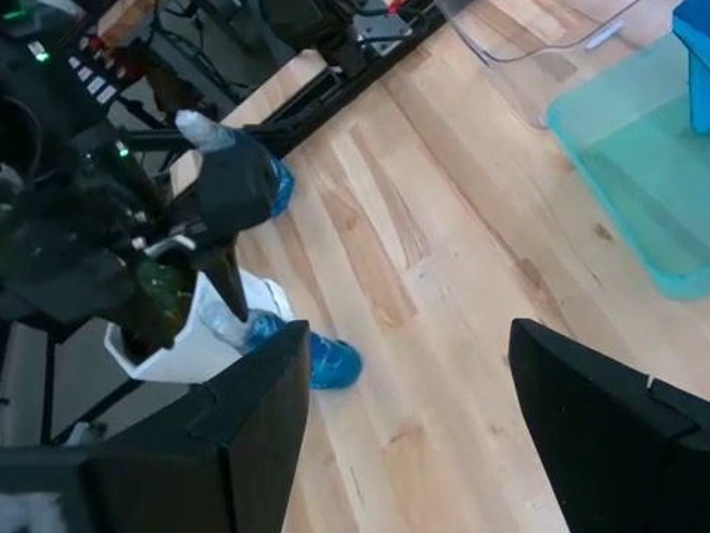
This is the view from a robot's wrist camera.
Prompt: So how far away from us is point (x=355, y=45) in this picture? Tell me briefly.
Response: Estimated at 611 millimeters.

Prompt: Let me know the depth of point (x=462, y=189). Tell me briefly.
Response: Estimated at 492 millimeters.

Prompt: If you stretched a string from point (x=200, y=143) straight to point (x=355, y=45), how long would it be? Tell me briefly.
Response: Straight line: 235 millimeters.

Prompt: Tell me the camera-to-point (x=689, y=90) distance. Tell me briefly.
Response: It's roughly 351 millimeters from the lens.

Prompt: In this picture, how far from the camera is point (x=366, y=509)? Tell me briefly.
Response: Roughly 410 millimeters from the viewpoint.

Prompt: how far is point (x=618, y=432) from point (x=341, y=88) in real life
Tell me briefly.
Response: Looks like 631 millimeters.

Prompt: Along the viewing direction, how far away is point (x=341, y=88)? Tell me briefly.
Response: Approximately 639 millimeters.

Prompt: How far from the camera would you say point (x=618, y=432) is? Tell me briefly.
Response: The camera is 66 millimeters from point (x=618, y=432).

